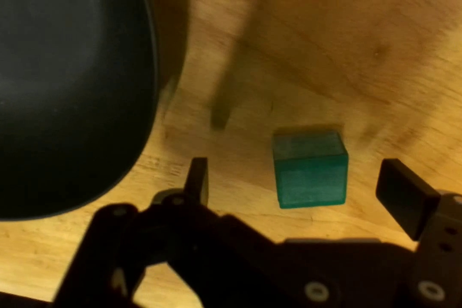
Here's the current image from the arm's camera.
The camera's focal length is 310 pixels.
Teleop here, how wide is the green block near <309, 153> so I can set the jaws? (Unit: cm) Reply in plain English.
In reality, the green block near <309, 153> is 3.7 cm wide.
